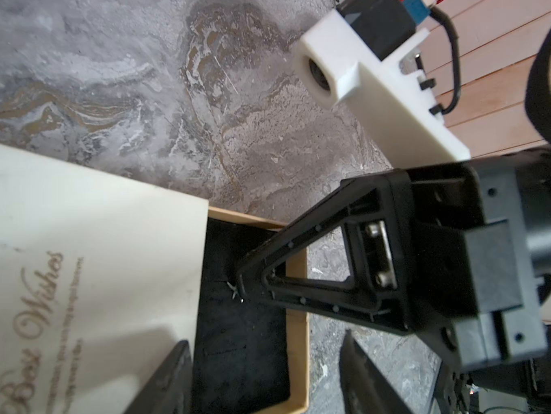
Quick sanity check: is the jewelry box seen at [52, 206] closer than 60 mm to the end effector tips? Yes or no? No.
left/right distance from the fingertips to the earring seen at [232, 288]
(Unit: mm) 16 mm to the left.
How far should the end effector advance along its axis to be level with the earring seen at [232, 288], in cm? 3.7 cm.
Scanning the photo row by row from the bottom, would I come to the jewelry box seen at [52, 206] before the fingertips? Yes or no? No.
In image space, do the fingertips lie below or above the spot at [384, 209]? Below.
